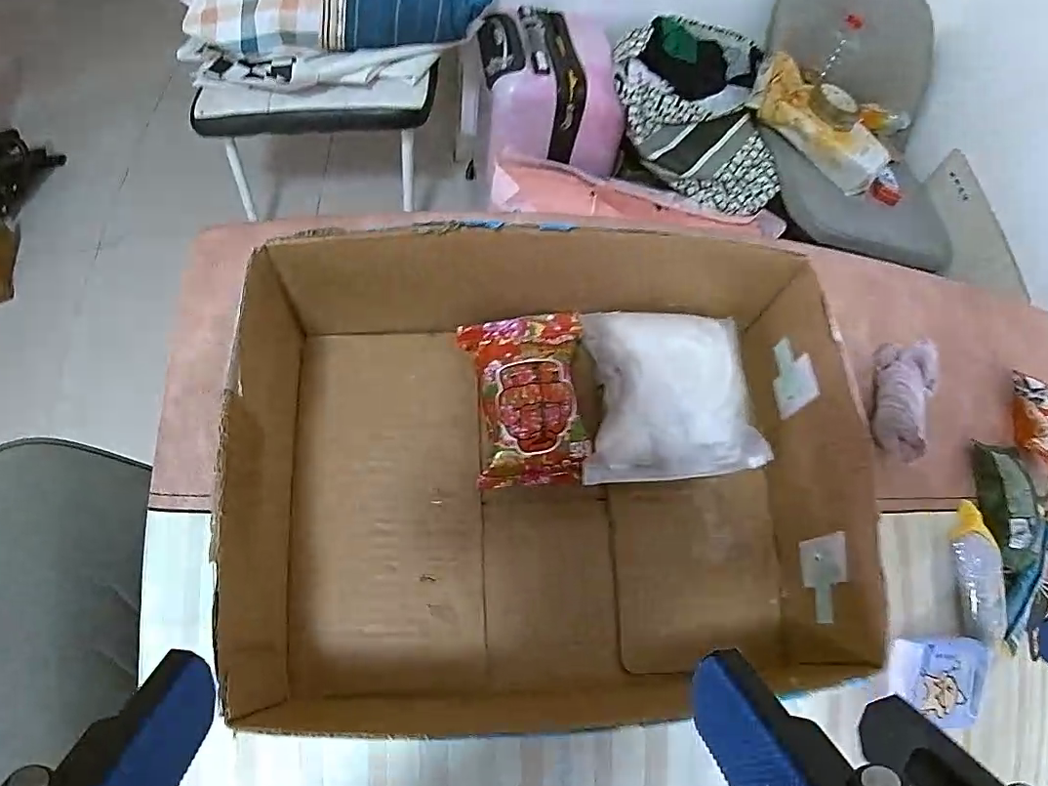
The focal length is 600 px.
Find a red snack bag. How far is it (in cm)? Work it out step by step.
Pixel: (535, 431)
Edge pixels: (517, 318), (531, 485)
Apparent size = sqrt((531 - 517)**2 + (485 - 318)**2) = 168 px
Actual size ~ 10.8 cm
Depth = focal length * actual size / apparent size = 600 * 10.8 / 168 = 38.6 cm
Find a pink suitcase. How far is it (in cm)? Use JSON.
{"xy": [545, 61], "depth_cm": 78.7}
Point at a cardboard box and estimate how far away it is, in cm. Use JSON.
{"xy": [388, 599], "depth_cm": 35.4}
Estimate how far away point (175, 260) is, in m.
1.256
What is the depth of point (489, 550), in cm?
36.4
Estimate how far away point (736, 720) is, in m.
0.094
